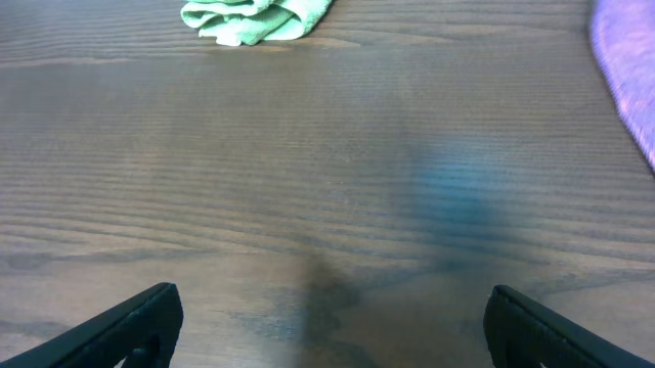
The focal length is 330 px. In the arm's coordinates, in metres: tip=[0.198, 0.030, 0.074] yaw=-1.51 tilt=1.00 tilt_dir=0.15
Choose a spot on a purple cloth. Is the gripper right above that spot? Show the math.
Purple cloth: pixel (624, 16)
Spot straight below the gripper: (350, 336)
Gap right in the image ≈ 0.214 m
Gap up in the image ≈ 0.217 m
Image right, in the arm's axes = (cos(yaw), sin(yaw)) = (cos(-1.51), sin(-1.51)) = (0.061, -0.998)
Image up, in the arm's axes = (-sin(yaw), cos(yaw)) = (0.998, 0.061)
Move = gap right × image right + gap up × image up = 0.214 × (0.061, -0.998) + 0.217 × (0.998, 0.061) = (0.230, -0.200) m
Target = tip + move = (0.198, 0.030) + (0.230, -0.200) = (0.428, -0.170) m
Distance to move = √(0.230² + (-0.200)²) = 0.305 m
Lined up (within 0.02 m)? 0.305 ≥ 0.02, so no
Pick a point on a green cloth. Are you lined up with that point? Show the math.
Green cloth: pixel (247, 21)
Spot straight below the gripper: (350, 336)
Gap right in the image ≈ -0.079 m
Gap up in the image ≈ 0.245 m
Image right, in the arm's axes = (cos(yaw), sin(yaw)) = (cos(-1.51), sin(-1.51)) = (0.061, -0.998)
Image up, in the arm's axes = (-sin(yaw), cos(yaw)) = (0.998, 0.061)
Move = gap right × image right + gap up × image up = -0.079 × (0.061, -0.998) + 0.245 × (0.998, 0.061) = (0.240, 0.094) m
Target = tip + move = (0.198, 0.030) + (0.240, 0.094) = (0.438, 0.124) m
Distance to move = √(0.240² + 0.094²) = 0.258 m
Lined up (within 0.02 m)? 0.258 ≥ 0.02, so no
